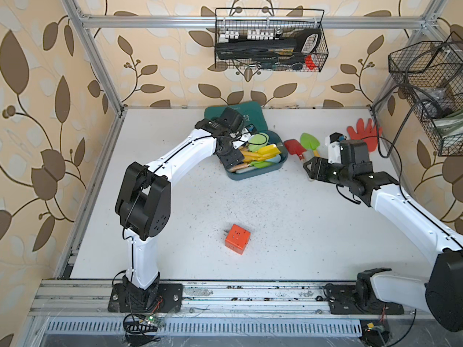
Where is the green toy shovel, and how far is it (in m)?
(310, 142), 1.080 m
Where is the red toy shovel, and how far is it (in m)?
(293, 146), 1.088 m
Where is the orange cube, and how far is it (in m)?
(237, 238), 0.808 m
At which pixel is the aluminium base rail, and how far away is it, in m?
(236, 296), 0.765 m
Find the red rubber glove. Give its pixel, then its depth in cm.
(362, 132), 114.1 cm
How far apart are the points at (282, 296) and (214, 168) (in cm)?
47.5
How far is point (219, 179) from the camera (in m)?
0.997
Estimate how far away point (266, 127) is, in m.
1.102
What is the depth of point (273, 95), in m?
1.217
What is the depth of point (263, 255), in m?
0.841
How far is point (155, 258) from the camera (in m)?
0.639
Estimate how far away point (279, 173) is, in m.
1.019
